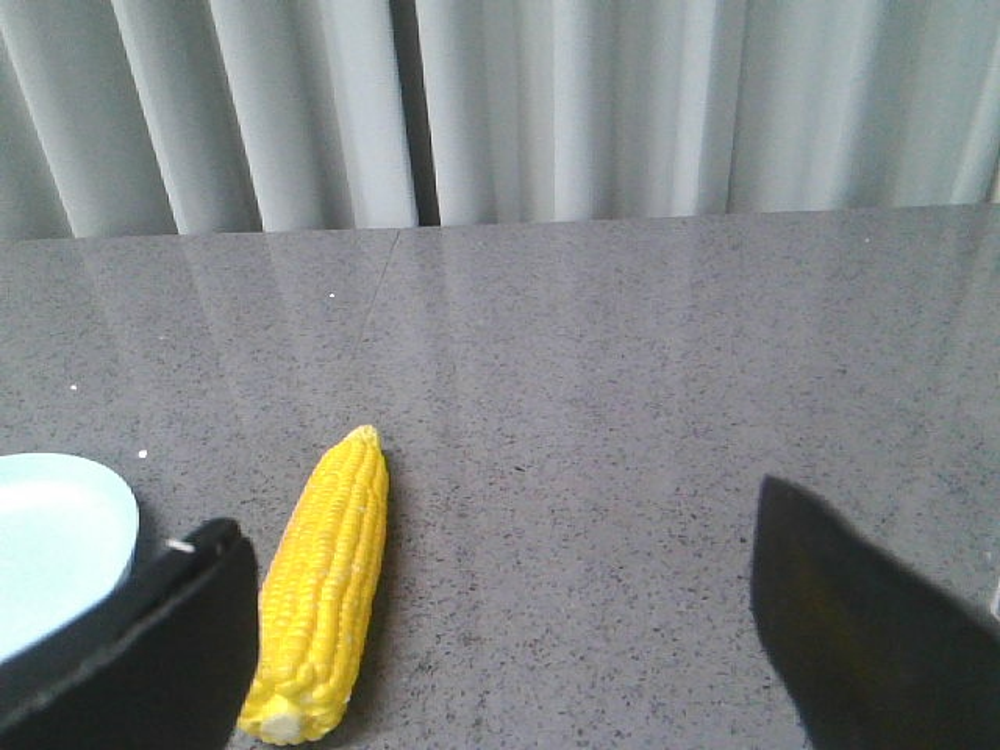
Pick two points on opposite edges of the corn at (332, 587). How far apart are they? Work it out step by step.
True size ≈ 4.6 cm
Edge pixels: (268, 573), (373, 596)
Apparent size = √((373 - 268)² + (596 - 573)²) = 107 px
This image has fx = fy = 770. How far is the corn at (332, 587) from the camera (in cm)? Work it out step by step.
Depth = focal length · true size / apparent size = 770 · 4.6 / 107 = 33.1 cm
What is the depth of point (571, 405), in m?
0.491
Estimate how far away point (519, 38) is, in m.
0.677
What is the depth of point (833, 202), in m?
0.732
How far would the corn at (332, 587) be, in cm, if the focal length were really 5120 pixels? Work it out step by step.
Depth = focal length · true size / apparent size = 5120 · 4.6 / 107 = 220.1 cm
